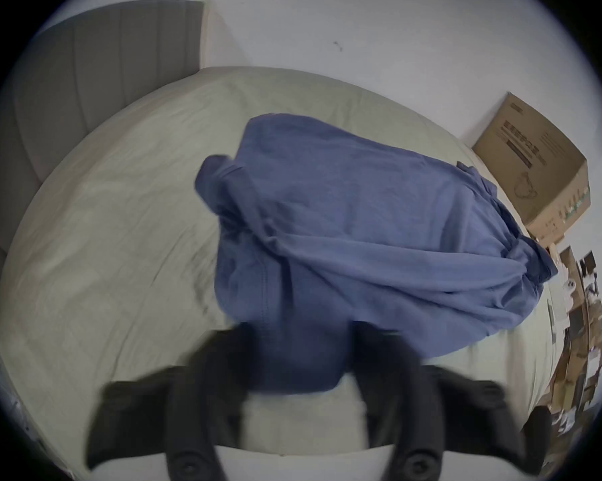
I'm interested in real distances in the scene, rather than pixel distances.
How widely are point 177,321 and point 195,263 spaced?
42 mm

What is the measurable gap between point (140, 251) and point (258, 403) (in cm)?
13.7

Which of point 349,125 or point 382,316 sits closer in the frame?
point 382,316

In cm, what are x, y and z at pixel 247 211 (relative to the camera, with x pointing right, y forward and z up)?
(-4.1, 14.0, 2.2)

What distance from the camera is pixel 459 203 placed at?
0.241m

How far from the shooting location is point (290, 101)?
31.7cm

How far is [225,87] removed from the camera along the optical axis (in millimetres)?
341

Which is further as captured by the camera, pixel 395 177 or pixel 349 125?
pixel 349 125

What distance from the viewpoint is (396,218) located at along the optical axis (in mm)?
194

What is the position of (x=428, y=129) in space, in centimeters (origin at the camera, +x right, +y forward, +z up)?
(46.0, 51.3, 40.8)

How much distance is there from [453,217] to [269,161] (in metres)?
0.268

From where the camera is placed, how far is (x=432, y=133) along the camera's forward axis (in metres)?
0.493

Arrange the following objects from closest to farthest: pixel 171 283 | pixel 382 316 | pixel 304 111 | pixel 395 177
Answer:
1. pixel 171 283
2. pixel 382 316
3. pixel 395 177
4. pixel 304 111

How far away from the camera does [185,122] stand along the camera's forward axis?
0.221 meters

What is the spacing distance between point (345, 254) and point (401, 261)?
0.057m

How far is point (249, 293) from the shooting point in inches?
4.75

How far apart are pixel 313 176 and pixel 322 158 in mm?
40

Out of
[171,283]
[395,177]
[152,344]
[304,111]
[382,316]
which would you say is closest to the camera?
[152,344]

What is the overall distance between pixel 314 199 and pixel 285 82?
0.483m

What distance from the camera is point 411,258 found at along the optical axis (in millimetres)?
159

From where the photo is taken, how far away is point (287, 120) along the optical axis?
231 millimetres

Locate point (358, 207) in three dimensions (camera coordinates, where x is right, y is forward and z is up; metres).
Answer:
(0.059, 0.188, 0.034)

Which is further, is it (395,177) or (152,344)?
(395,177)
